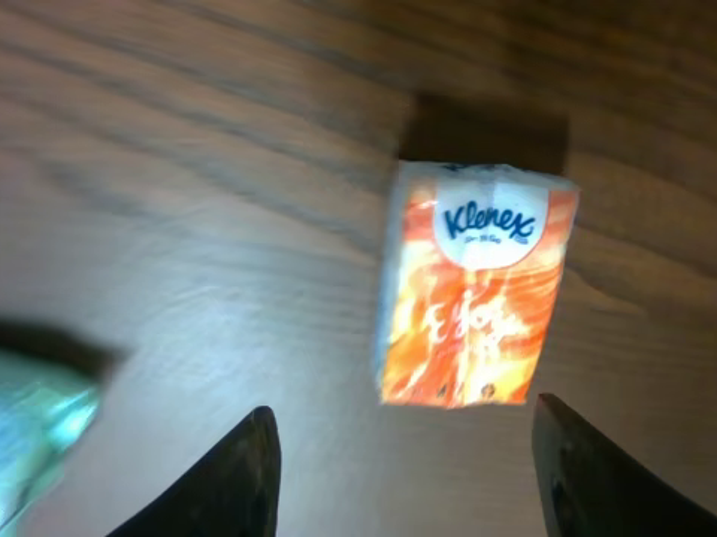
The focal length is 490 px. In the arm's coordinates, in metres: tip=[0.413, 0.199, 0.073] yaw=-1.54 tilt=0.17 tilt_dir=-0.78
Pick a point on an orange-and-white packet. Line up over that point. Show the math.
Orange-and-white packet: at (480, 217)
Spot straight below the gripper: (367, 296)
Error right in the image ≈ 0.029 m
Error up in the image ≈ 0.034 m
Image right, in the arm's axes = (cos(yaw), sin(yaw)) = (cos(-1.54), sin(-1.54)) = (0.031, -1.000)
Image up, in the arm's axes = (-sin(yaw), cos(yaw)) = (1.000, 0.031)
Move = error right × image right + error up × image up = 0.029 × (0.031, -1.000) + 0.034 × (1.000, 0.031) = (0.035, -0.028) m
New position = tip + move = (0.413, 0.199) + (0.035, -0.028) = (0.448, 0.171) m
Length of the move = √(0.035² + (-0.028)²) = 0.045 m
Already lined up (within 0.02 m)? 0.045 ≥ 0.02, so no
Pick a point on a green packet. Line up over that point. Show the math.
Green packet: at (8, 404)
Spot straight below the gripper: (367, 296)
Error right in the image ≈ -0.108 m
Error up in the image ≈ -0.021 m
Image right, in the arm's axes = (cos(yaw), sin(yaw)) = (cos(-1.54), sin(-1.54)) = (0.031, -1.000)
Image up, in the arm's axes = (-sin(yaw), cos(yaw)) = (1.000, 0.031)
Move = error right × image right + error up × image up = -0.108 × (0.031, -1.000) + (-0.021) × (1.000, 0.031) = (-0.024, 0.107) m
New position = tip + move = (0.413, 0.199) + (-0.024, 0.107) = (0.389, 0.306) m
Length of the move = √((-0.024)² + 0.107²) = 0.110 m
Already lined up (within 0.02 m)? 0.110 ≥ 0.02, so no
